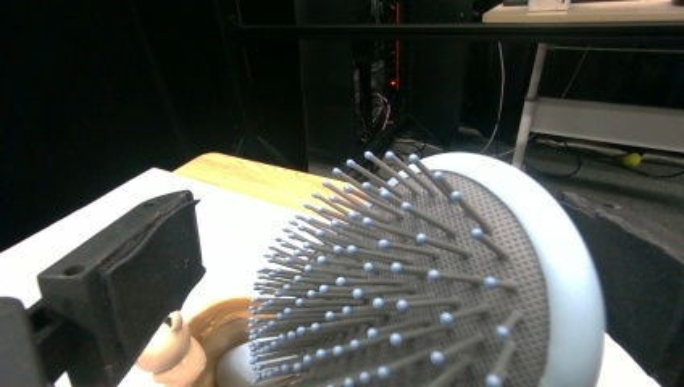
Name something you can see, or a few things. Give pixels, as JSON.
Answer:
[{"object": "brush", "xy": [452, 297]}]

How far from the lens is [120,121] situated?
1.09 m

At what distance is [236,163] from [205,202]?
4.82 inches

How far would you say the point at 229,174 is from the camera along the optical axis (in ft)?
1.70

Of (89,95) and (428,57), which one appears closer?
(89,95)

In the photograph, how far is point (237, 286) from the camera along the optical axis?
0.32 m

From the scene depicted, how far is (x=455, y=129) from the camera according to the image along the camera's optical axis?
60.16 inches

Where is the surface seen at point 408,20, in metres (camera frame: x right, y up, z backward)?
(0.353, 0.864, -1.716)

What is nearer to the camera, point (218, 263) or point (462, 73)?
point (218, 263)

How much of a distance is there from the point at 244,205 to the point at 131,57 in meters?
0.94

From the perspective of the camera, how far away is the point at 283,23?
47.53 inches

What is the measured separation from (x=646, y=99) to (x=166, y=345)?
1678mm

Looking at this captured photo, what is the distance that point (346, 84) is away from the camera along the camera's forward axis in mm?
1465

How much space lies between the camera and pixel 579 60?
128.5 centimetres

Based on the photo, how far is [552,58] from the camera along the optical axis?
1299 mm

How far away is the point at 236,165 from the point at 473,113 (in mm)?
1297

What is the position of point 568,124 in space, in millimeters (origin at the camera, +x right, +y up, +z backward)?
(909, 273, -1359)

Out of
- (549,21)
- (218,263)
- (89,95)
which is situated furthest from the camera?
(89,95)
